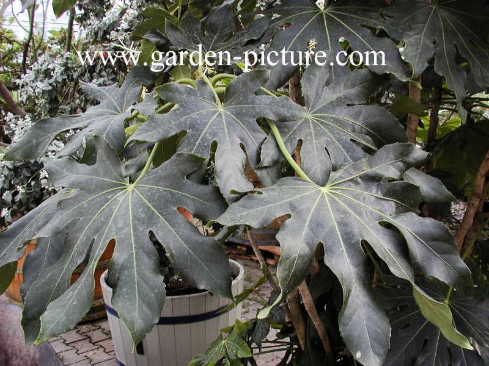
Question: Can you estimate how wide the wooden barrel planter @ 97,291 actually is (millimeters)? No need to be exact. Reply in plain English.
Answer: About 408mm across.

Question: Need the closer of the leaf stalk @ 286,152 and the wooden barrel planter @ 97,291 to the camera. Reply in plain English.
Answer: The leaf stalk.

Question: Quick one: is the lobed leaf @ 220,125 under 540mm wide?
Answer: yes

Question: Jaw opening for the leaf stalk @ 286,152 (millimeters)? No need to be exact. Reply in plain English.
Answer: 11mm

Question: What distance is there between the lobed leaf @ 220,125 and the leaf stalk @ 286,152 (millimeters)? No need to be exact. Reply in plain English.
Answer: It's about 125mm.

